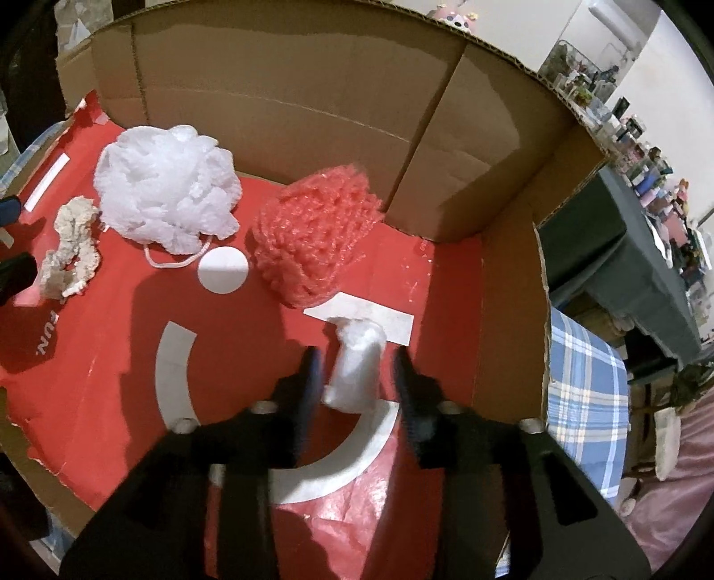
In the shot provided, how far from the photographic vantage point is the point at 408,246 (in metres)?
0.189

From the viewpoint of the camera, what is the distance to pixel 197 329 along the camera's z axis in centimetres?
13.2

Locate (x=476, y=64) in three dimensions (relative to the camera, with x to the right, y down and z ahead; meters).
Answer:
(0.055, -0.099, 0.085)

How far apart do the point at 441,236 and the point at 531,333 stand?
10.5 cm

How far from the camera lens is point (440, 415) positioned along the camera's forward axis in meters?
0.078

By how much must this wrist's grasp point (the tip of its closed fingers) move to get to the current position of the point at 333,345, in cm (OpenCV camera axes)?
(-1.3, -0.3, 2.0)

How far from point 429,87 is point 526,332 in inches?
4.80

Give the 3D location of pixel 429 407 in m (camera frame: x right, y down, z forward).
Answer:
(0.025, 0.041, 0.083)

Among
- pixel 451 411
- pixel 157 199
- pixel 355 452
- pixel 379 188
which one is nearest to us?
pixel 451 411

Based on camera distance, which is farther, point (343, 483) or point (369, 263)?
point (369, 263)

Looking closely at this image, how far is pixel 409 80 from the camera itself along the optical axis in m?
0.103

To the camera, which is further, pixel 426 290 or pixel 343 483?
pixel 426 290

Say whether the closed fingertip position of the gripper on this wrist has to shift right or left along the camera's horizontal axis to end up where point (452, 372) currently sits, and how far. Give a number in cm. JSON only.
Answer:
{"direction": "right", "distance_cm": 5.2}

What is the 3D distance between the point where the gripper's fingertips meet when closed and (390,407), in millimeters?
38

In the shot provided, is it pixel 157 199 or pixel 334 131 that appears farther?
pixel 334 131

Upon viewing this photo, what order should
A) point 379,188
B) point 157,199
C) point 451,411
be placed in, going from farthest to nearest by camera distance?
point 379,188 > point 157,199 > point 451,411

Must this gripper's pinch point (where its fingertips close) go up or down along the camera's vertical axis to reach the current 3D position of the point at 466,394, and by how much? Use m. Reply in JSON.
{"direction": "down", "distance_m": 0.019}

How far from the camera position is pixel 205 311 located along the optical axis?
0.452 feet

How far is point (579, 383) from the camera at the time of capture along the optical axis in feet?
0.583

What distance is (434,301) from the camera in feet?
0.568

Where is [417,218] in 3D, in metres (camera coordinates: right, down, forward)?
(0.043, -0.045, 0.180)

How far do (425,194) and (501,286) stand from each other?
2.84 inches

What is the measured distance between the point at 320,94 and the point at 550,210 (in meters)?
0.134

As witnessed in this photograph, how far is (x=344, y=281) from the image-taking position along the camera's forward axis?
0.167 metres

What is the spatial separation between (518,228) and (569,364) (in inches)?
6.09

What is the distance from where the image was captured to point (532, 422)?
2.69 inches

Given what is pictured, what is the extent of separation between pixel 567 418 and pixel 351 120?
0.275m
